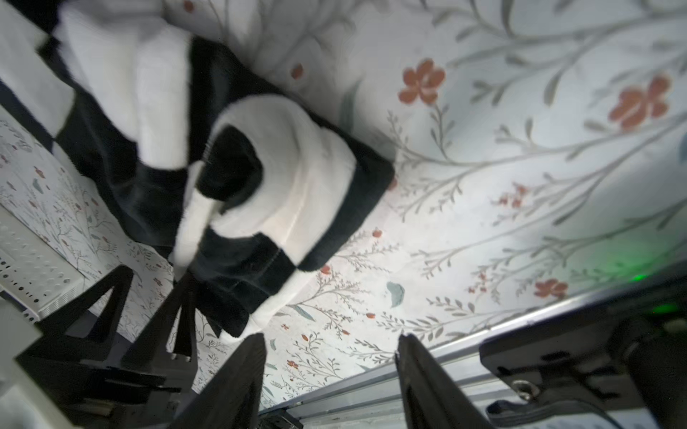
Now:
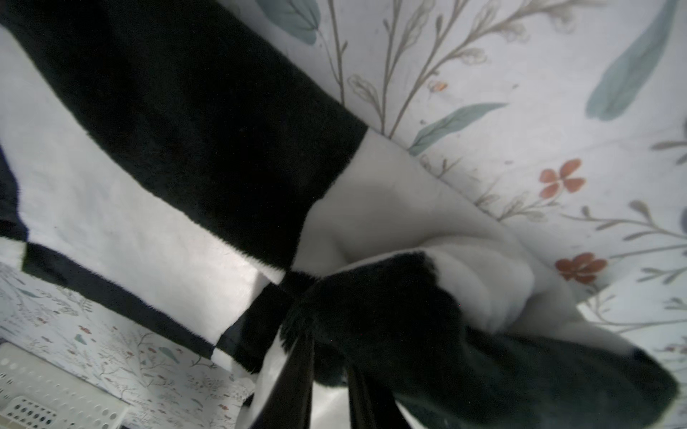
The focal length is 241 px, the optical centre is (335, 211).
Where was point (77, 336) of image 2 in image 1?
[34, 181]
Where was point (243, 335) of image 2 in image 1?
hidden
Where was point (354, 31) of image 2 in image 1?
out of view
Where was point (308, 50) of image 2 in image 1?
out of view
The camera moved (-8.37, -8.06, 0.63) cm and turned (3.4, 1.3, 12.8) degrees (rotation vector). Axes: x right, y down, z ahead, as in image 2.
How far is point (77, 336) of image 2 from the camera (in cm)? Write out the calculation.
Same point in image 1: (34, 181)
Lens distortion: small, but non-square pixels can throw off triangulation
Depth ≈ 32.5 cm
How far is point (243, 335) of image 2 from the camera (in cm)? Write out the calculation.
Same point in image 1: hidden, so can't triangulate
Depth ≈ 18.0 cm
